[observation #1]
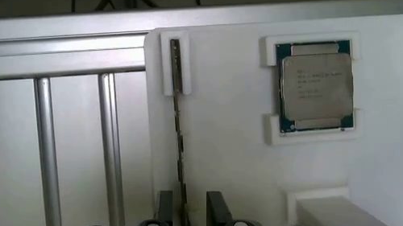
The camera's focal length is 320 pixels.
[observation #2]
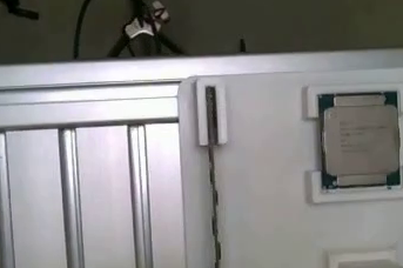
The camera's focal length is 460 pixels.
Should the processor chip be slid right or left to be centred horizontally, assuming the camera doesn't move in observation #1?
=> left
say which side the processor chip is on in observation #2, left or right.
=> right
